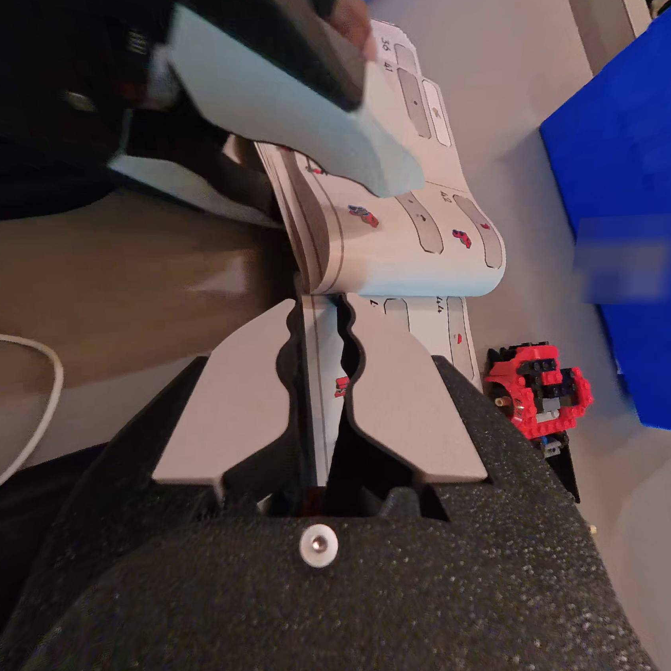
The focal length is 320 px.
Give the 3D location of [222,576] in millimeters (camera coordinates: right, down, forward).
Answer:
(-17, 35, 47)

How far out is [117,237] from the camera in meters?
0.131

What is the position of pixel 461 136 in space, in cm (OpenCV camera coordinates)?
(9.2, -14.7, 23.2)

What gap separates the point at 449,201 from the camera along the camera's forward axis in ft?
0.627

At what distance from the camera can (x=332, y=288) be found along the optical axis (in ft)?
0.469

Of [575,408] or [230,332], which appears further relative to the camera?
[575,408]

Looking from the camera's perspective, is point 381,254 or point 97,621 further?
point 381,254

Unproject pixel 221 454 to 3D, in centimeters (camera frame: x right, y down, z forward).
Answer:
(-2.4, 2.5, 6.8)

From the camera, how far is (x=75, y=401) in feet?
0.390

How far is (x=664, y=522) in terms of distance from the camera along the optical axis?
279mm

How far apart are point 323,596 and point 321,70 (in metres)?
0.093

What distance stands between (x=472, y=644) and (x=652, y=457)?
13.93 inches

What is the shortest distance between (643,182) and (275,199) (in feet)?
0.843

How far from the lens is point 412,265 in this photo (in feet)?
0.509

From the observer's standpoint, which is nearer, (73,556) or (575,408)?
(73,556)

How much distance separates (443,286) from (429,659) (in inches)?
6.08

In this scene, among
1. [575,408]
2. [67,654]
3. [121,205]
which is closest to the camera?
[67,654]

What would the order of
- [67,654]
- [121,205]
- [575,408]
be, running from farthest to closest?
[575,408], [121,205], [67,654]

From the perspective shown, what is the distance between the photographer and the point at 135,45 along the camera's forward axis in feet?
0.213

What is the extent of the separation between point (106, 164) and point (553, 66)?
39.3 centimetres

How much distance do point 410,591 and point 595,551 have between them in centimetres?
3.4

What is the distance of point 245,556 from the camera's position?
0.161 ft

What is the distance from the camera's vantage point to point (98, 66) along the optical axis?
0.066 metres
